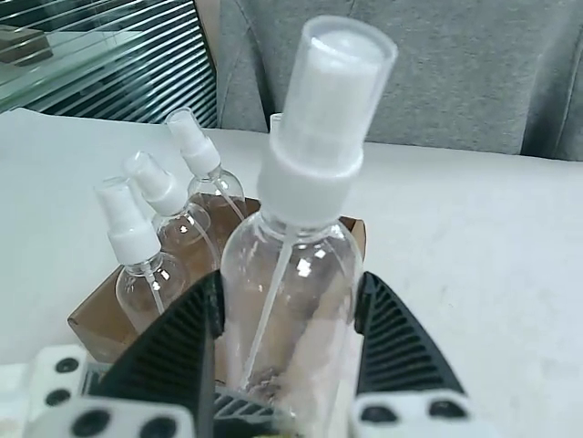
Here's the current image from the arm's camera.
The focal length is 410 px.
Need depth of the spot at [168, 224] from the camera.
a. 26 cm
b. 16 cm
a
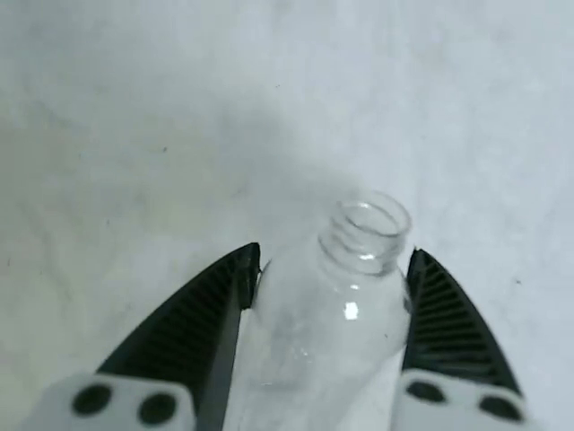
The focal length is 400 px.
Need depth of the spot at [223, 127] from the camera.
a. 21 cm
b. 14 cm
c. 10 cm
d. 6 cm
b
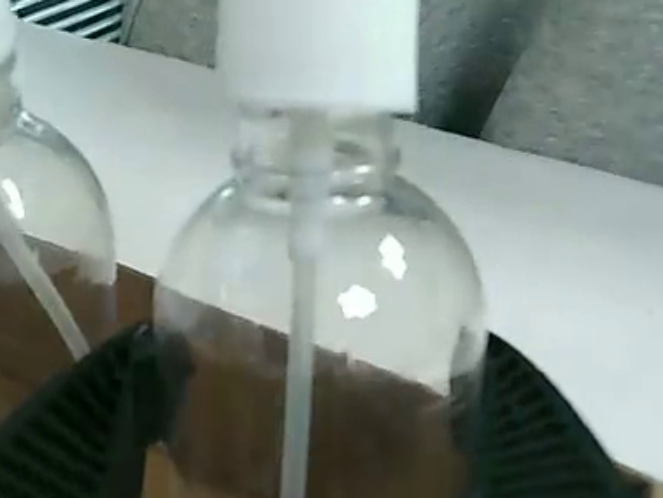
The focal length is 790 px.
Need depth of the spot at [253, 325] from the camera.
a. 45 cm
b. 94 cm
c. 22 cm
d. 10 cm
d
